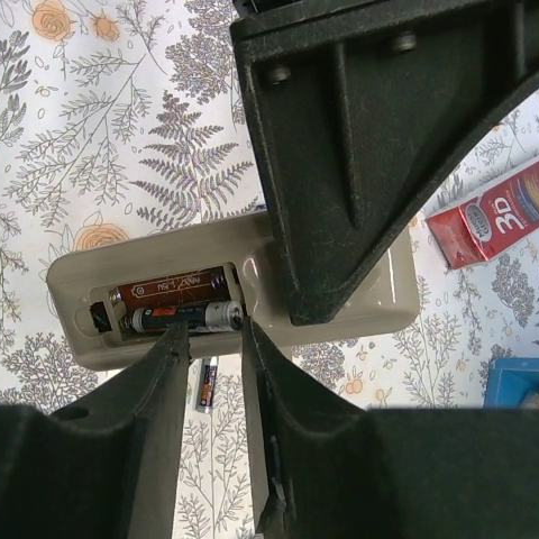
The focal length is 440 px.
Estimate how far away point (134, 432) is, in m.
0.064
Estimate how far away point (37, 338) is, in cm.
28.6
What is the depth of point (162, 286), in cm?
15.8
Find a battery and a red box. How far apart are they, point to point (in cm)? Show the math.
Battery: at (217, 317), depth: about 14.9 cm
Red box: at (517, 202), depth: about 40.8 cm
Gap across the image: about 29.0 cm
Depth gap = 40.8 - 14.9 = 25.9 cm
Distance = sqrt(gap across the image^2 + depth gap^2) = sqrt(29.0^2 + 25.9^2) = 38.9 cm
